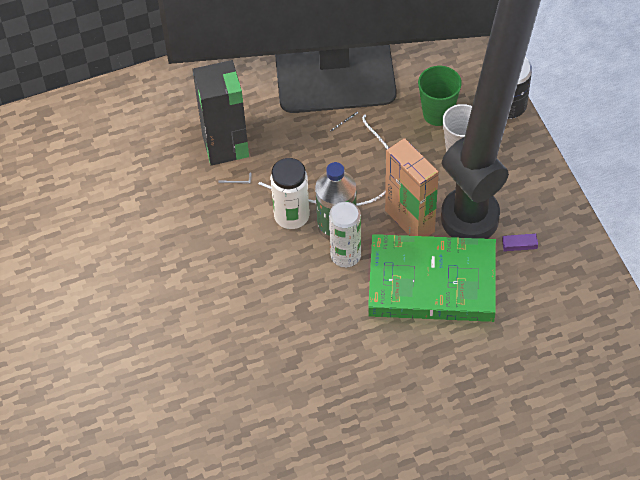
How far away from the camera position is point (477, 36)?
2.861 meters

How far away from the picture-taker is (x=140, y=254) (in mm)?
2715

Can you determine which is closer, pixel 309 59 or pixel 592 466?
pixel 592 466

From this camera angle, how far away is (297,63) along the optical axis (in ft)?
9.600

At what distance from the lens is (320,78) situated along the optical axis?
9.531 ft

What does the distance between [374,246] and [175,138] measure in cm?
44.9

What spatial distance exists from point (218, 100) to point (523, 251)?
0.593 m

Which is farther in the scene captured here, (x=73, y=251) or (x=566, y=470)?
(x=73, y=251)

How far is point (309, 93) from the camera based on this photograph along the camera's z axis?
288.6cm

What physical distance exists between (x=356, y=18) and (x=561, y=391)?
30.25 inches

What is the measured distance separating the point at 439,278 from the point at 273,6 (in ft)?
1.867

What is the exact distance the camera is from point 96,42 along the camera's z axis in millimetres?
3175

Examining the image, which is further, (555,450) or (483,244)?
(483,244)

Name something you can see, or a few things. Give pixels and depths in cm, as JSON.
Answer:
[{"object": "box", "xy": [411, 189], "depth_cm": 259.9}, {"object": "monitor", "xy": [319, 41], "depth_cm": 283.1}]

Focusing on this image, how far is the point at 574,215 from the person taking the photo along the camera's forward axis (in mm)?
2736

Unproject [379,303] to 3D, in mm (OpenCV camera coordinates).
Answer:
(101, 108, 2612)

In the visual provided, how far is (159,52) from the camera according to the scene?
327.1 cm

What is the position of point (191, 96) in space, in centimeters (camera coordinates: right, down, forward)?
(-24.2, -27.0, 290.3)
